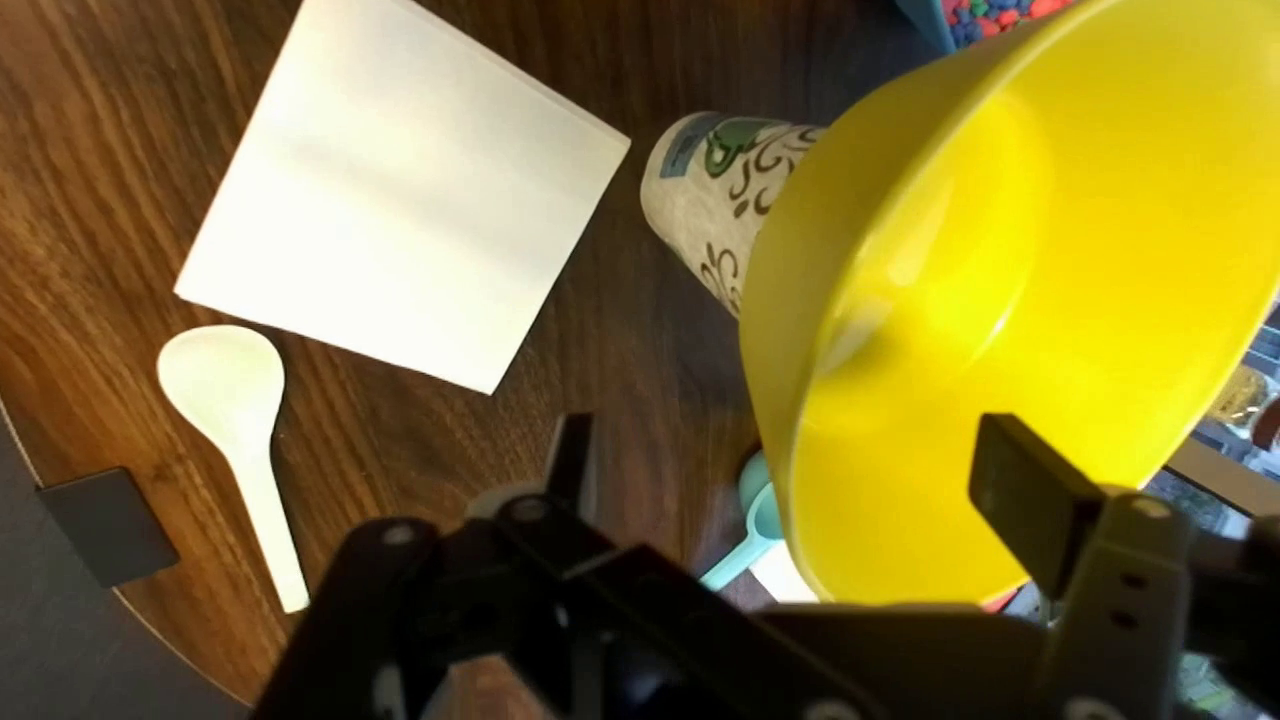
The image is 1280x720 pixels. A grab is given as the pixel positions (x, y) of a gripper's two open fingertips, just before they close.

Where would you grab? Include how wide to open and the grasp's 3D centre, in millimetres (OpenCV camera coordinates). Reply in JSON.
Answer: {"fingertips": [[168, 452], [306, 434]], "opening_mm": 46, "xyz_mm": [-154, 31, 279]}

